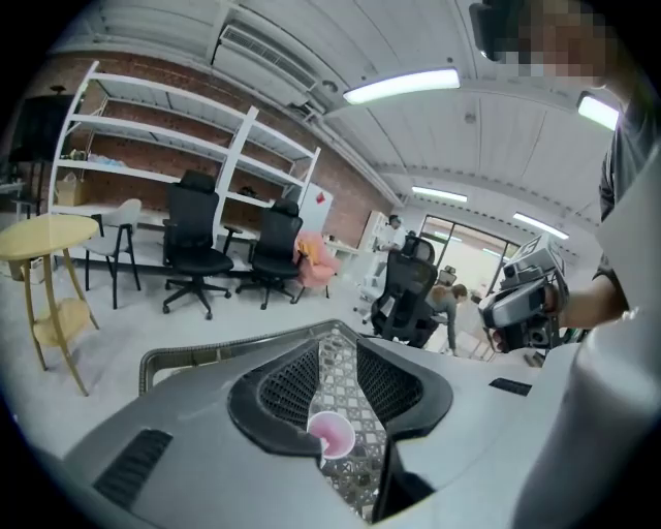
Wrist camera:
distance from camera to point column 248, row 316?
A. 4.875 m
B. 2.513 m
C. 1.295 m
C.
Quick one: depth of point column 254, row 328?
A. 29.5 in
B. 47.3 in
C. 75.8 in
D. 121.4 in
B.
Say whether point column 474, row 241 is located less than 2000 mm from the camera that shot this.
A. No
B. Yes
A.
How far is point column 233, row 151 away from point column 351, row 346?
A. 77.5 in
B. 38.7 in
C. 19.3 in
A.
